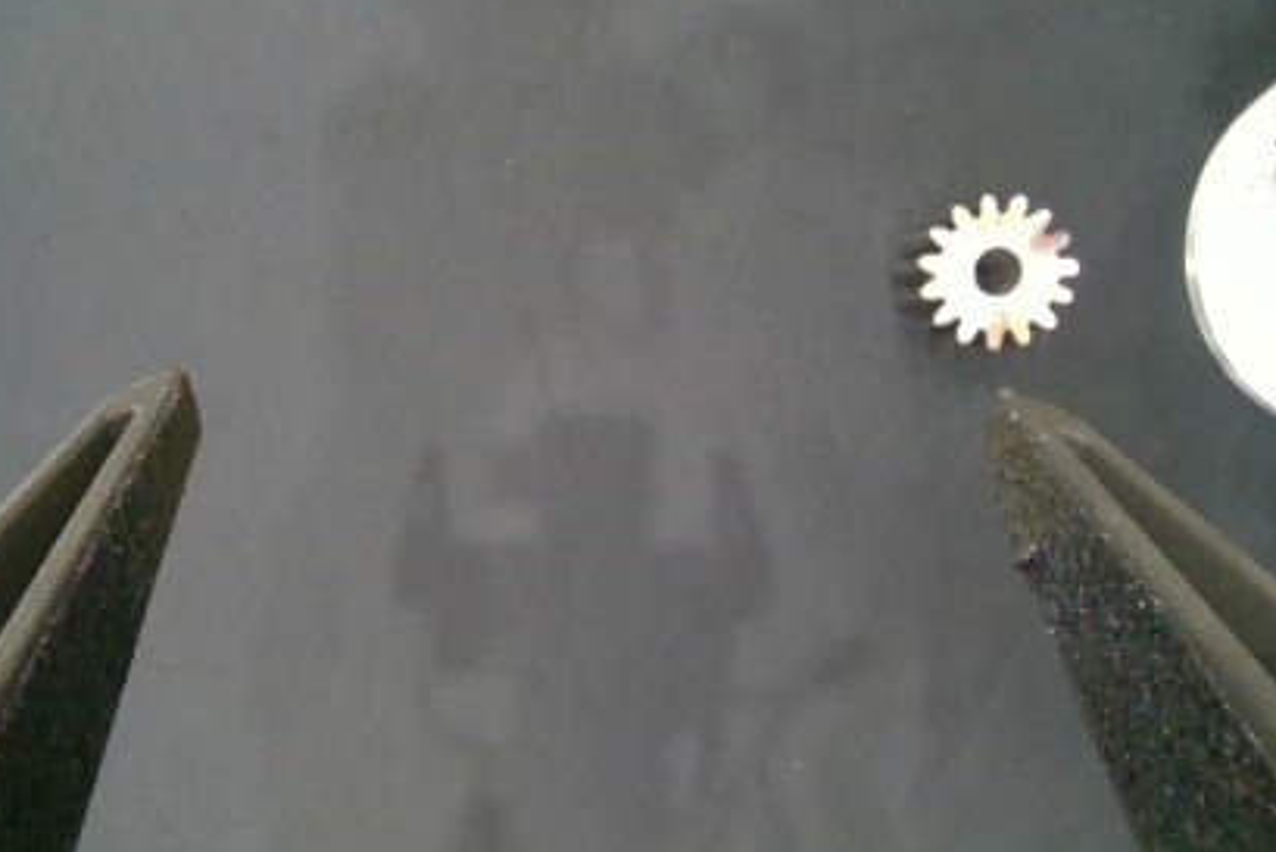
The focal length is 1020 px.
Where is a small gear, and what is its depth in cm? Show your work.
Pixel: (993, 273)
Edges: (945, 325), (1047, 224)
Size in the image = √((1047 − 945)² + (325 − 224)²) = 144 px
Physical size ≈ 4.7 cm
Depth = focal length × physical size / size in the image = 1020 × 4.7 / 144 = 33.3 cm
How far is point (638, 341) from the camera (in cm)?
37.1
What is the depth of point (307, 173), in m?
0.375
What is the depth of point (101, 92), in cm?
37.8
